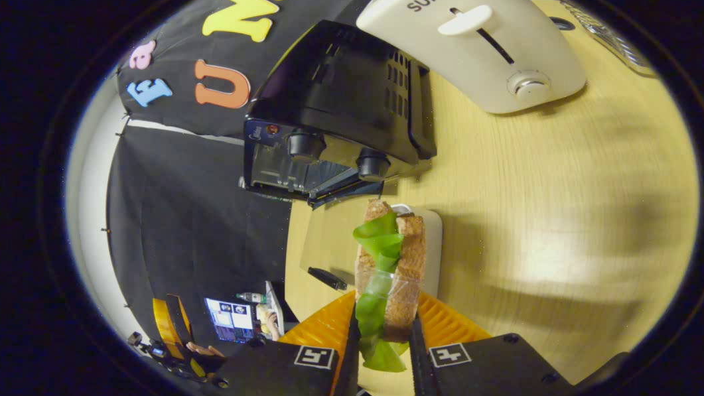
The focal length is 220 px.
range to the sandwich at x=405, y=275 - 9.5 centimetres
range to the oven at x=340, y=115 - 16.2 centimetres
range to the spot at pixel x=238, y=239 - 122.5 centimetres
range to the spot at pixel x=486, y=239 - 13.6 centimetres
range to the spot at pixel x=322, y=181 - 38.7 centimetres
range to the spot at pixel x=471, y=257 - 14.3 centimetres
